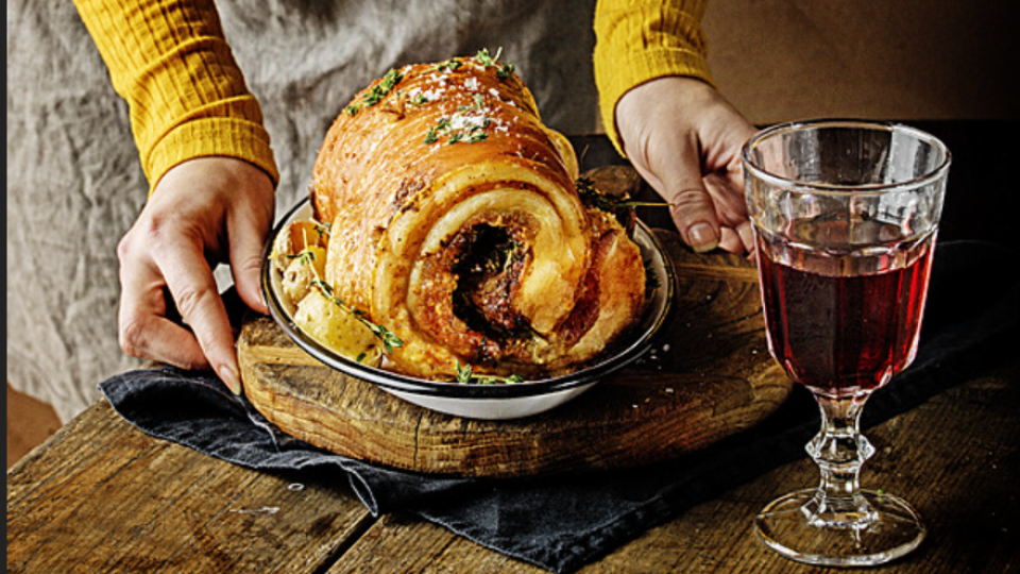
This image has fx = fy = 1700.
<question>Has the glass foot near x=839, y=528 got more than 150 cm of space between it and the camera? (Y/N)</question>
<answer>N.</answer>
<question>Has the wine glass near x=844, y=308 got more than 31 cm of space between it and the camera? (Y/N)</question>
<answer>Y.</answer>
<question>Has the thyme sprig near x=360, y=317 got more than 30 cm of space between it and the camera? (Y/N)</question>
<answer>Y.</answer>
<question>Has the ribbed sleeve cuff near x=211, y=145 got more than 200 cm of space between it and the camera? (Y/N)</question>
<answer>N.</answer>
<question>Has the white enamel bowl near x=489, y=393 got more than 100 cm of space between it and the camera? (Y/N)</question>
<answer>N.</answer>
